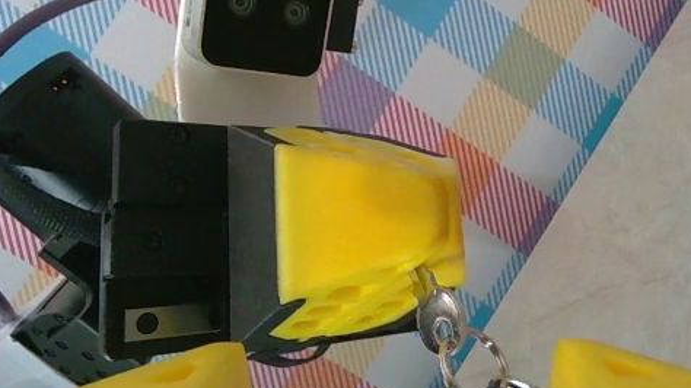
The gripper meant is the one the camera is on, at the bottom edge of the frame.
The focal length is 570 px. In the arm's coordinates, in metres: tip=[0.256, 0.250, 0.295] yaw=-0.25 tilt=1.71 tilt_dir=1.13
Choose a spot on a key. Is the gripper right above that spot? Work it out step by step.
Key: pixel (439, 315)
Where the gripper would land: below the picture
Offset right in the picture ≈ 0.002 m
Offset up in the picture ≈ 0.026 m
Picture right, in the arm's axes = (cos(yaw), sin(yaw)) = (cos(-0.25), sin(-0.25)) = (0.969, -0.247)
Picture up, in the arm's axes = (-sin(yaw), cos(yaw)) = (0.247, 0.969)
Move = offset right × picture right + offset up × picture up = 0.002 × (0.969, -0.247) + 0.026 × (0.247, 0.969) = (0.008, 0.025) m
Goal = tip + move = (0.256, 0.250) + (0.008, 0.025) = (0.264, 0.275) m
Length of the move = √(0.008² + 0.025²) = 0.026 m
Lined up (within 0.02 m)? 0.026 ≥ 0.02, so no
